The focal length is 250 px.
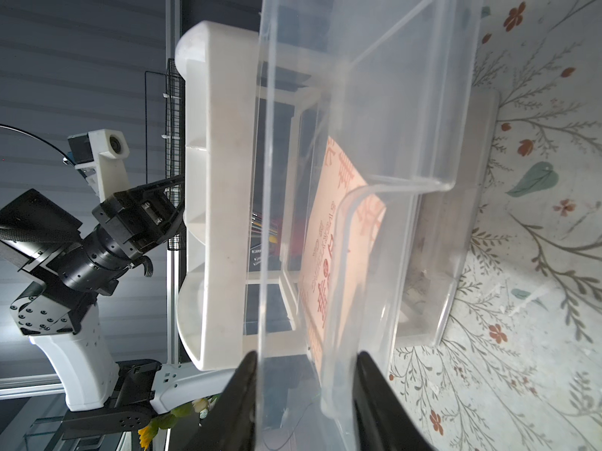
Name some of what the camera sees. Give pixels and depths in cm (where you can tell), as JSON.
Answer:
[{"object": "white organizer", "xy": [215, 195], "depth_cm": 14.9}, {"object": "postcards", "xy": [335, 242]}, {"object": "clear plastic drawer", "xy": [409, 97]}]

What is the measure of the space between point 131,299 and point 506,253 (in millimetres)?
785

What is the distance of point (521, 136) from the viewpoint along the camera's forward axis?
0.184m

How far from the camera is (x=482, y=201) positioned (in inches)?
8.35

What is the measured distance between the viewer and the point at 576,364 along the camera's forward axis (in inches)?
5.92

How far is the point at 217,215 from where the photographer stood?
0.153 metres

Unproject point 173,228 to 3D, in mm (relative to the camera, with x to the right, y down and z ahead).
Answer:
(-153, 3, 313)

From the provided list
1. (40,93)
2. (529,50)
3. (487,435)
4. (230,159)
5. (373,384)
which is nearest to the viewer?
(373,384)

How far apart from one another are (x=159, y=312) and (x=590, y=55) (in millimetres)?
845

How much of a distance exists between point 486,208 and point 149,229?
0.345 meters

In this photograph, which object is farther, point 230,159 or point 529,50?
point 529,50

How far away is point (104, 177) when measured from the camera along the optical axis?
11.60 inches

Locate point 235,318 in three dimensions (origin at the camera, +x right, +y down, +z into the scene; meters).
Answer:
(-0.045, 0.059, 0.178)

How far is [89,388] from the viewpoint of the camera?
0.408 meters

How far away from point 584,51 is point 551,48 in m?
0.022

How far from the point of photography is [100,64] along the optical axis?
575 mm

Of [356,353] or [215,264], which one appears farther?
[215,264]

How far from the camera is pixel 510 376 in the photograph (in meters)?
0.188
